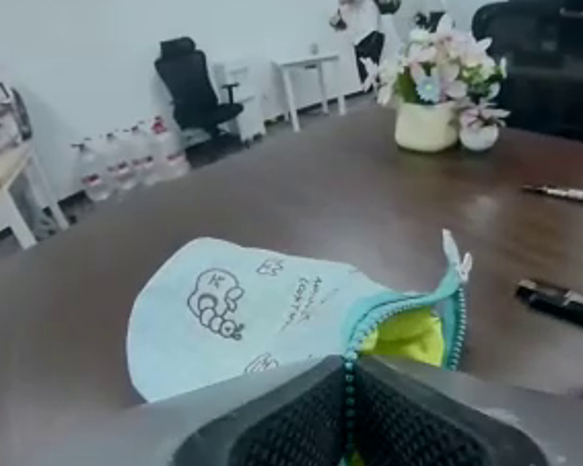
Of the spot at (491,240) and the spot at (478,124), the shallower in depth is the spot at (491,240).
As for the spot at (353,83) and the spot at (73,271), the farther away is the spot at (353,83).
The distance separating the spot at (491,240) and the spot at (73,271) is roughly 49.0 centimeters.
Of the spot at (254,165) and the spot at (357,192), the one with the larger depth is the spot at (254,165).
